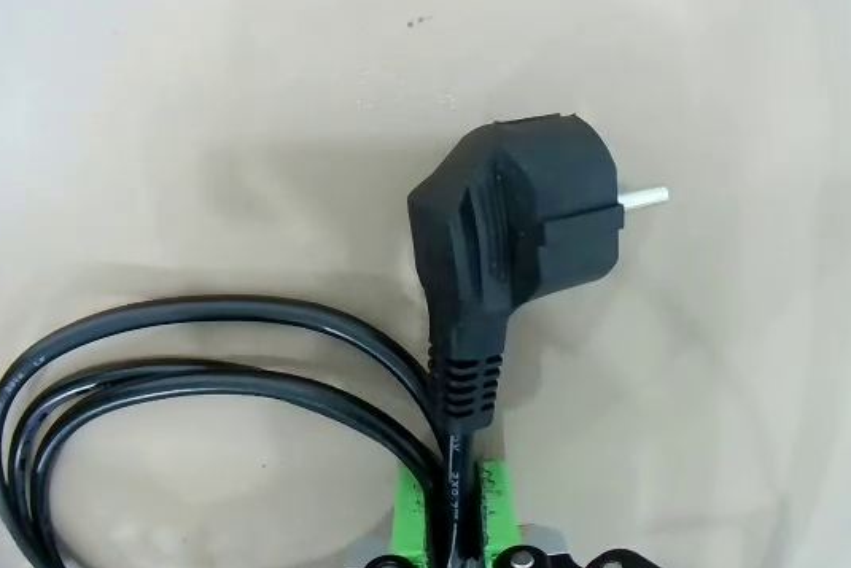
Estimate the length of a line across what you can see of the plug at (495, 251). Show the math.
Physical span ≈ 5.4 cm
Opposite edges: (430, 334), (591, 129)
Span in pixels = √((591 - 430)² + (334 - 129)²) = 261 px
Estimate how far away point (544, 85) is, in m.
0.13
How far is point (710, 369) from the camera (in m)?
0.16
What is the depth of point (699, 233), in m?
0.14
